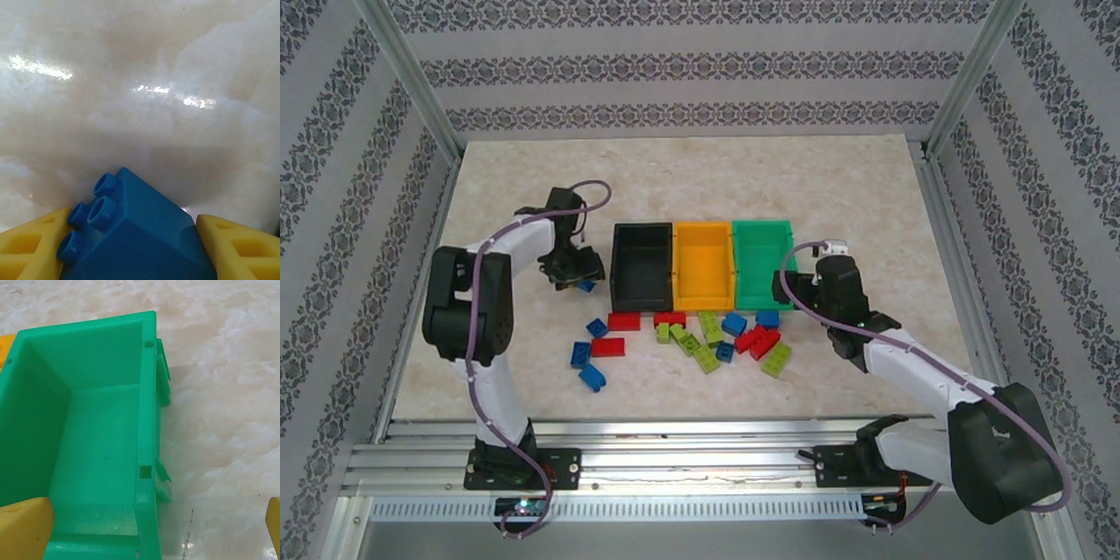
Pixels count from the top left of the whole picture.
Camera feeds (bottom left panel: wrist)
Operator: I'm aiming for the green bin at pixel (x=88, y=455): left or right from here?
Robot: left
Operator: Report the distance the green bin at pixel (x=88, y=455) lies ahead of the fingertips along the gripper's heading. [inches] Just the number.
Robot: 4.3
